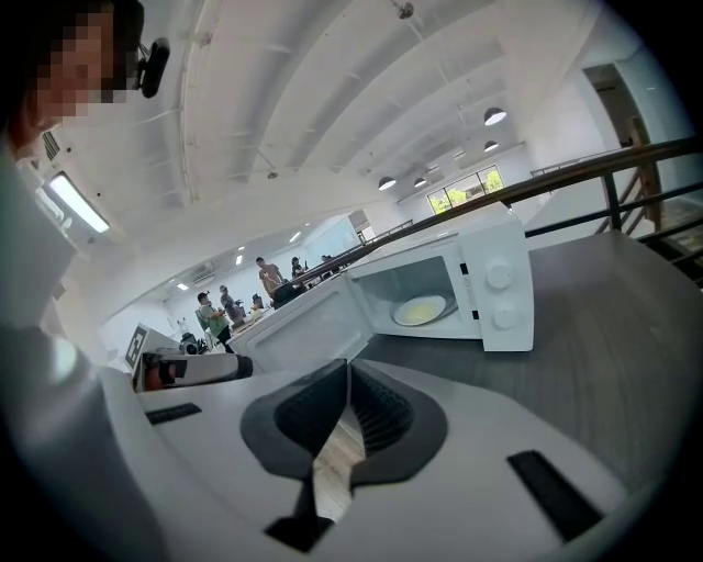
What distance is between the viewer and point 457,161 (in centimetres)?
473.5

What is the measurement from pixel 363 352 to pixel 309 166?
5077mm

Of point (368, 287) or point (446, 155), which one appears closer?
point (368, 287)

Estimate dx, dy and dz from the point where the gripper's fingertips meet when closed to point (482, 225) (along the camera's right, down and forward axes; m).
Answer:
(0.211, -0.137, 0.103)

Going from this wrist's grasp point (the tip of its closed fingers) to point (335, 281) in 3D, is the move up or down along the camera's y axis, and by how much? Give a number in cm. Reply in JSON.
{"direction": "up", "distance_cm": 4.8}

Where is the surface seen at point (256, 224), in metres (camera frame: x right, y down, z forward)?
(-2.168, -1.291, 3.461)

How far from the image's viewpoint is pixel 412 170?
5801mm

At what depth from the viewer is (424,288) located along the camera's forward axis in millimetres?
609

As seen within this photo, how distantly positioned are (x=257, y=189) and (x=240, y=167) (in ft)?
2.413

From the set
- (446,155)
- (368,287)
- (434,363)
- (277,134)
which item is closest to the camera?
(434,363)

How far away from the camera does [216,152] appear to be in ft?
6.525

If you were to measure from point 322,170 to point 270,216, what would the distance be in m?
2.299

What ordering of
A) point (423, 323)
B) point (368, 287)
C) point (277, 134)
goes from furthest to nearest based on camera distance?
point (277, 134) → point (368, 287) → point (423, 323)

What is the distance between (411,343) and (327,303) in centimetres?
26.3

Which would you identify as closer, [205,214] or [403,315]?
[403,315]

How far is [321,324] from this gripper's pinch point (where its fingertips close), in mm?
362

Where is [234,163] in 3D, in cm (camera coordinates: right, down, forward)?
(-229.8, -233.3, 250.6)

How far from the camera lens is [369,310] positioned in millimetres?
549

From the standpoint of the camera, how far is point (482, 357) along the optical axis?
0.898ft

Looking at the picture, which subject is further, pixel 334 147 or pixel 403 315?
pixel 334 147

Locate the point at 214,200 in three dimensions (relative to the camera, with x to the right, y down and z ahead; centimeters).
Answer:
(-292.9, -173.0, 281.2)

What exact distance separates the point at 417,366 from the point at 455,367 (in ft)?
0.285

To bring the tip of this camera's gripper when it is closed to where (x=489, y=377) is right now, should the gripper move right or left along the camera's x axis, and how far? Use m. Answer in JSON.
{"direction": "right", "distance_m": 0.265}

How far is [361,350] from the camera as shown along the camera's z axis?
1.659 ft

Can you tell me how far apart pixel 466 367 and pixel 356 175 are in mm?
6479

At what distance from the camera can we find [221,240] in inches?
117.60

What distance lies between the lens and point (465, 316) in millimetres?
308
